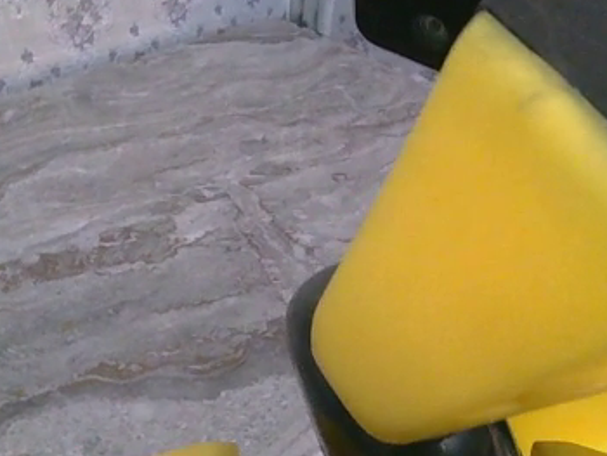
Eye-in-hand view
Prompt: depth of the spot at pixel (111, 226)
In mm, please. Roughly is fine. Answer in a sentence.
Response: The camera is separated from the spot at pixel (111, 226) by 454 mm.

Prompt: how far apart the spot at pixel (299, 262) and the spot at pixel (151, 127)
In mm, please. Roughly is fine. Answer in a sentence.
Response: A straight line from the spot at pixel (299, 262) to the spot at pixel (151, 127) would be 197 mm long.

Prompt: Estimate the camera's range to the spot at pixel (254, 219). In mm, please. Roughly is fine. Answer in a sentence.
Response: The depth of the spot at pixel (254, 219) is 478 mm.

Prompt: Give the depth of the spot at pixel (151, 127) relative to the camera. In mm, please. Roughly is fine. Answer in a sentence.
Response: Along the camera's viewing axis, the spot at pixel (151, 127) is 562 mm out.

Prompt: Quick one: depth of the spot at pixel (392, 153) in mm? Roughly is fine. Answer in a sentence.
Response: In this image, the depth of the spot at pixel (392, 153) is roughly 575 mm.

Prompt: Please compute the straight-line distance between the spot at pixel (198, 37) and the spot at pixel (254, 219). In mm, please. Roughly is fine. Answer in a sentence.
Response: The real-world distance between the spot at pixel (198, 37) and the spot at pixel (254, 219) is approximately 354 mm.

